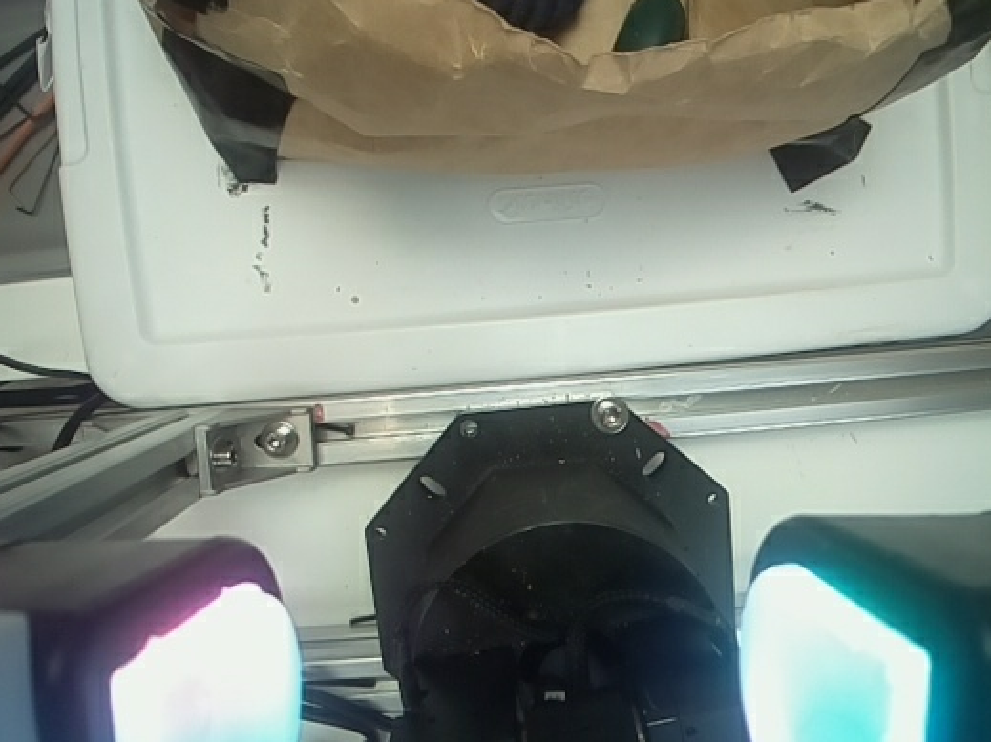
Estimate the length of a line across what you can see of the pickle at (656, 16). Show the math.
Actual size ≈ 3.0 cm
Endpoints: (622, 25), (685, 10)
Apparent size = √((685 − 622)² + (25 − 10)²) = 65 px
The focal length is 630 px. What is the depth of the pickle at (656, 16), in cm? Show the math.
Depth = focal length × actual size / apparent size = 630 × 3.0 / 65 = 29.1 cm
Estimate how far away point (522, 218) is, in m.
0.292
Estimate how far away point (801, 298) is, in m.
0.292
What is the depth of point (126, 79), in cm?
28.6
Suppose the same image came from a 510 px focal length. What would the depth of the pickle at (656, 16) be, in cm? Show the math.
Depth = focal length × actual size / apparent size = 510 × 3.0 / 65 = 23.5 cm
